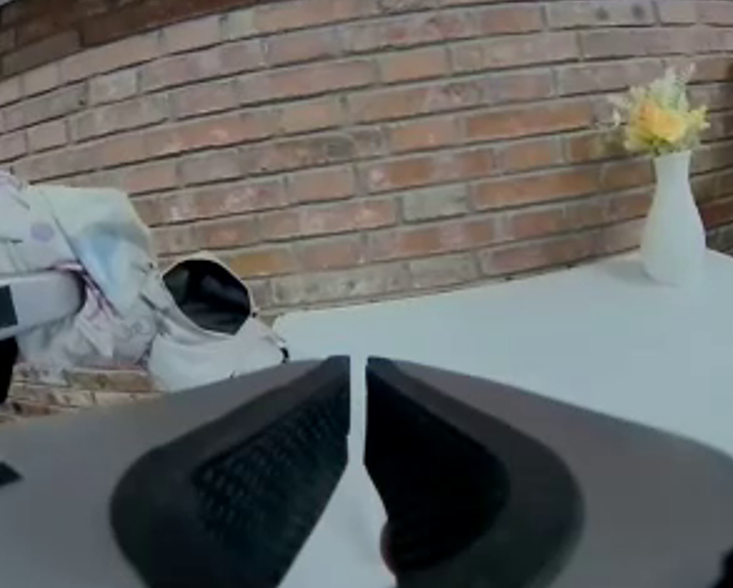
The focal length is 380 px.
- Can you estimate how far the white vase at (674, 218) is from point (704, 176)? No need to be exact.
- approx. 11 inches
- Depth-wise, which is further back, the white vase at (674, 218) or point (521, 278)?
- point (521, 278)
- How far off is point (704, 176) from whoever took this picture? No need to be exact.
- approx. 24 inches
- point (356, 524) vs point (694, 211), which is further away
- point (694, 211)
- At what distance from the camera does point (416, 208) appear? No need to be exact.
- approx. 24 inches
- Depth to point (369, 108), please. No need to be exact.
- approx. 22 inches
